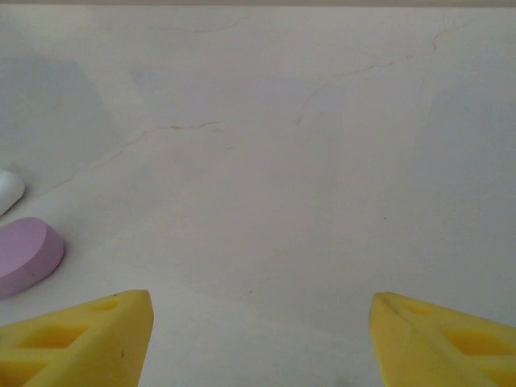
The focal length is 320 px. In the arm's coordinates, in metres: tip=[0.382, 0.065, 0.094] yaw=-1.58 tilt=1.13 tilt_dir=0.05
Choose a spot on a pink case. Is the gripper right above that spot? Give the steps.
Pink case: pixel (28, 254)
Spot straight below the gripper: (279, 360)
Offset right in the picture ≈ -0.146 m
Offset up in the picture ≈ 0.055 m
Picture right, in the arm's axes = (cos(yaw), sin(yaw)) = (cos(-1.58), sin(-1.58)) = (-0.009, -1.000)
Picture up, in the arm's axes = (-sin(yaw), cos(yaw)) = (1.000, -0.009)
Move = offset right · picture right + offset up · picture up = -0.146 · (-0.009, -1.000) + 0.055 · (1.000, -0.009) = (0.056, 0.146) m
Target = tip + move = (0.382, 0.065) + (0.056, 0.146) = (0.438, 0.211) m
Distance to move = √(0.056² + 0.146²) = 0.156 m
Lined up (within 0.02 m)? 0.156 ≥ 0.02, so no
